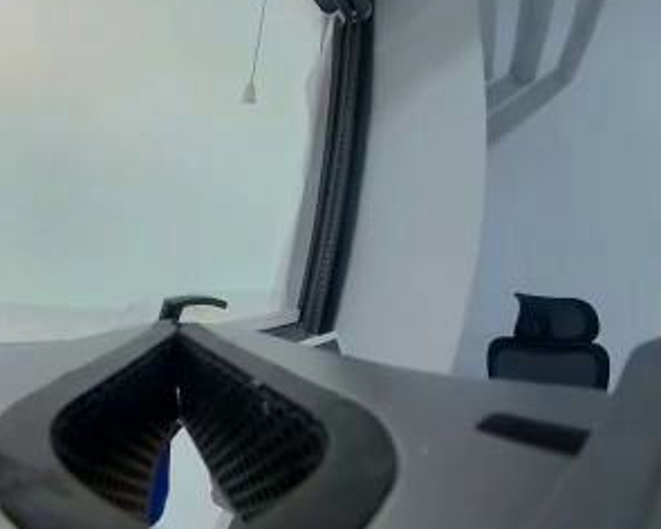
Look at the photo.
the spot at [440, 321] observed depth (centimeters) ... 75
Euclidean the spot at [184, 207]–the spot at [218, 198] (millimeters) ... 71
